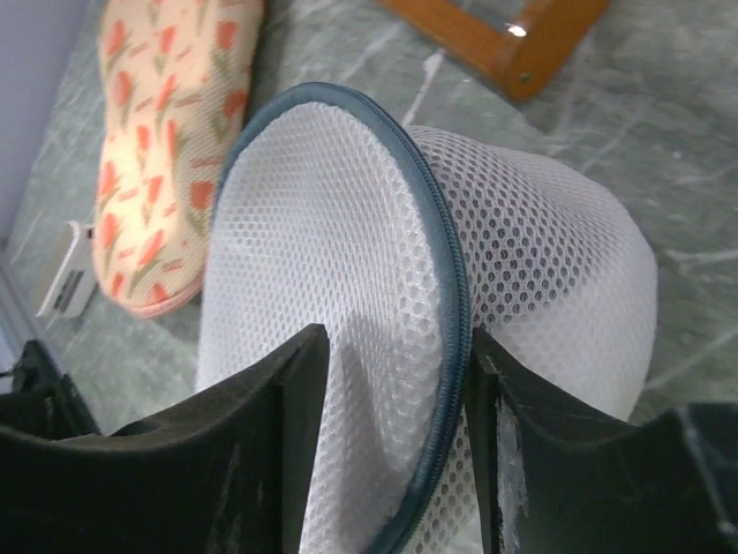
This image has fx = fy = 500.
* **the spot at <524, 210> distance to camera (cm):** 14.9
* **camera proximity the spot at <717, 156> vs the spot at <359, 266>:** spot at <359, 266>
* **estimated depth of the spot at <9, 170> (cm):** 66.3
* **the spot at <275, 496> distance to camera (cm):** 9.7
